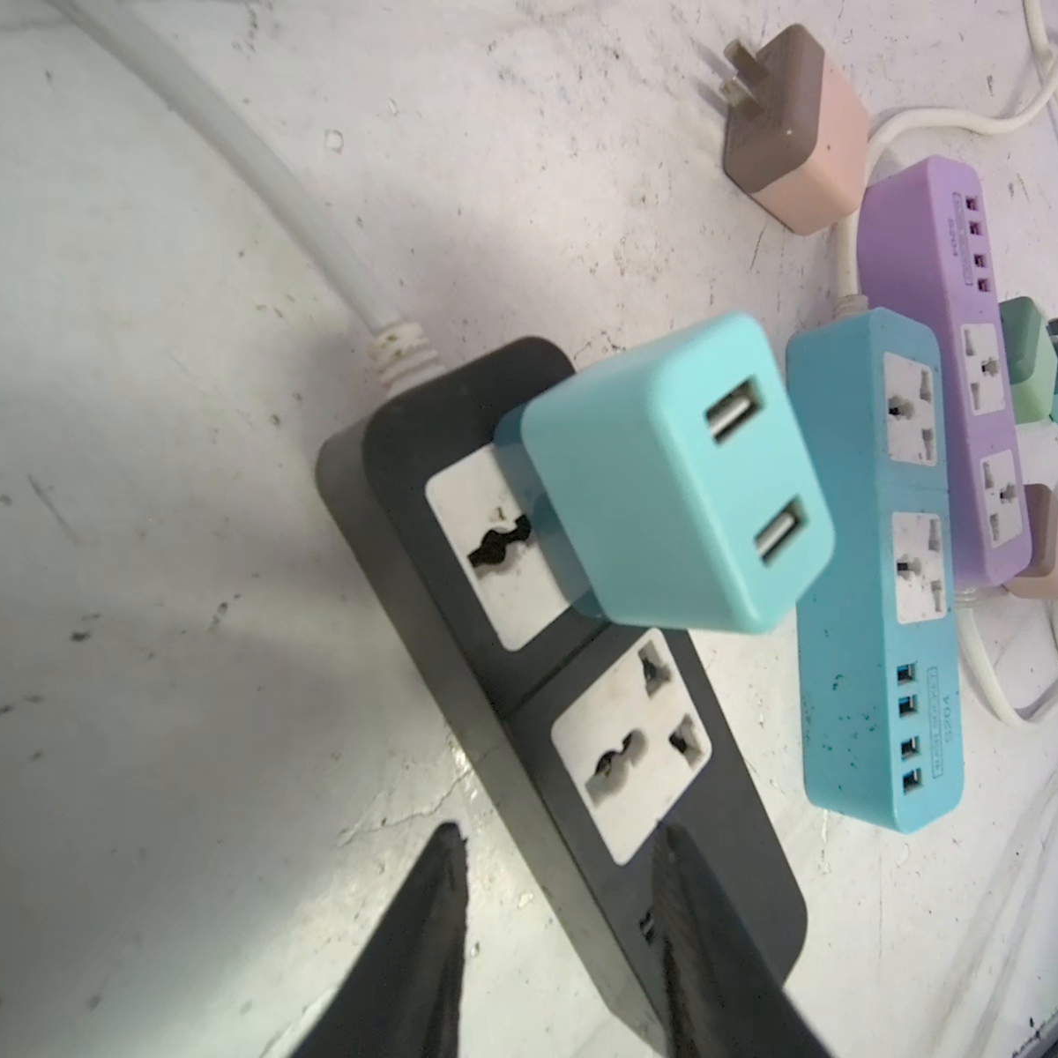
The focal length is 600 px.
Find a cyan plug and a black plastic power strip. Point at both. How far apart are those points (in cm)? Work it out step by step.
Cyan plug: pixel (657, 465), depth ≈ 7.8 cm
Black plastic power strip: pixel (504, 692), depth ≈ 10.9 cm
Gap across the image ≈ 4.3 cm
Depth gap = 10.9 − 7.8 = 3.1 cm
Straight-line distance = √(gap across the image² + depth gap²) = √(4.3² + 3.1²) = 5.3 cm
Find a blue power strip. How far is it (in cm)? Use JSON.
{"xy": [880, 655], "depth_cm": 18.7}
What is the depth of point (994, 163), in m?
0.341
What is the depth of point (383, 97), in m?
0.135
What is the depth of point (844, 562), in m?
0.197
